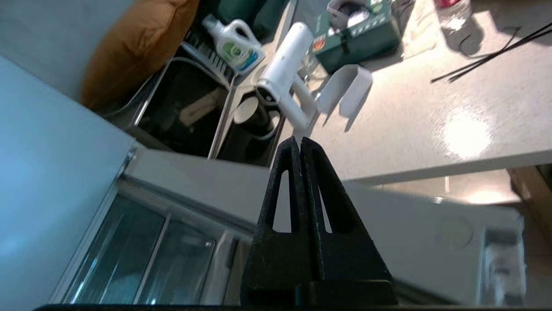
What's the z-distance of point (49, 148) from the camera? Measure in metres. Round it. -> ~0.45 m.
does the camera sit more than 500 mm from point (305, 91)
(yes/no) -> Yes.
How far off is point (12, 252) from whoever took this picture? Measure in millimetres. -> ~391 mm.
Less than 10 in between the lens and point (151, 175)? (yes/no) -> No.
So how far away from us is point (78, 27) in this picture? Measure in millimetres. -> ~1145 mm.
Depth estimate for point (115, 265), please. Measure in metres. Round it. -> ~0.59 m.
